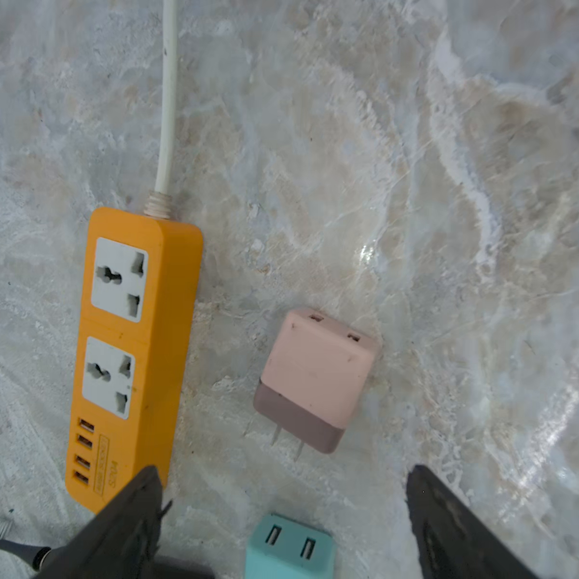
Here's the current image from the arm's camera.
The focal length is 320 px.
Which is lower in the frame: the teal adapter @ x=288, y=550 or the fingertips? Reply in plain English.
In the frame, the teal adapter @ x=288, y=550 appears lower than the fingertips.
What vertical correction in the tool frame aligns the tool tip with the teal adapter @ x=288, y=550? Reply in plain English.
Offset is 8.1 cm down.
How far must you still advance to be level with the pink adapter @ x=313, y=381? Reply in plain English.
Looks like 4.0 cm.
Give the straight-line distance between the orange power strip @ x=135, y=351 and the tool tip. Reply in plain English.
10.2 cm.
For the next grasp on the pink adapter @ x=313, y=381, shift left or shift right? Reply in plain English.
Right, that's it.
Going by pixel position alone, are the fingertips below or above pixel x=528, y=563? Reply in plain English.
In the photo, the fingertips are above pixel x=528, y=563.
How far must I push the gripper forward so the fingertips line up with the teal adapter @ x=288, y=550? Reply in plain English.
2.3 cm forward.
